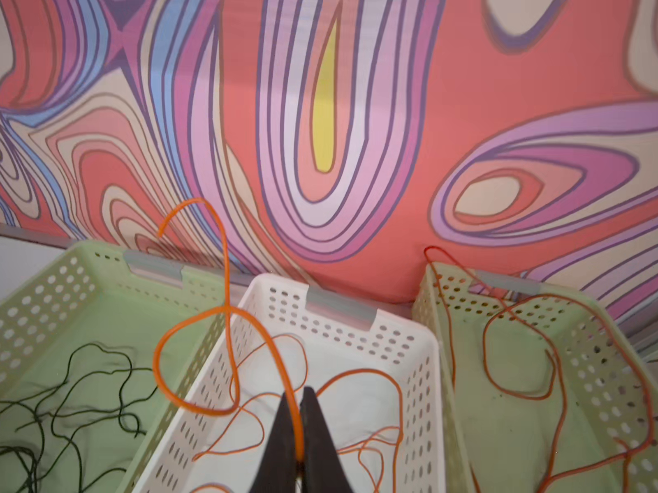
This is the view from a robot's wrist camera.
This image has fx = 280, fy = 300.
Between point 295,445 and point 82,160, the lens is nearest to point 295,445.
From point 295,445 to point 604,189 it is 406 millimeters.
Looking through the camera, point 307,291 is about 320 millimeters away.
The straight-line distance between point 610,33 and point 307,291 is 331 millimeters.
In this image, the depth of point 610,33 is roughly 251 millimeters.
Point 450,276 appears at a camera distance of 396 millimeters.
